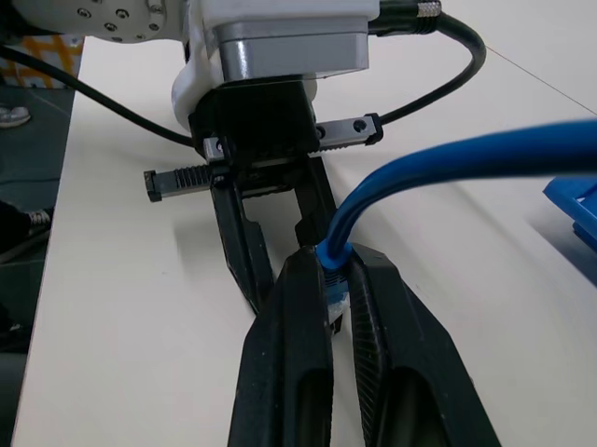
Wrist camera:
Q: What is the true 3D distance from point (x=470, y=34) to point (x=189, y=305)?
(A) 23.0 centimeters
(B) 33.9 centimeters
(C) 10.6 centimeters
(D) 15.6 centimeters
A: D
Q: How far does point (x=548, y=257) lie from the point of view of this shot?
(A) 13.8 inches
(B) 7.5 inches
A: B
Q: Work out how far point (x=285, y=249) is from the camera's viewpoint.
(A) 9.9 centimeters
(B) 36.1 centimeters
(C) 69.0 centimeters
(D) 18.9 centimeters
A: D
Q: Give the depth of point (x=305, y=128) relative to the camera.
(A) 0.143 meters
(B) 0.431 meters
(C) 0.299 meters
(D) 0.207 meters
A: A
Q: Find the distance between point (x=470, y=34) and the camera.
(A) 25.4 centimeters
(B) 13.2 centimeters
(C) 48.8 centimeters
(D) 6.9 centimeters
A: B
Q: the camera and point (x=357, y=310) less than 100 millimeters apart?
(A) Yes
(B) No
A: A
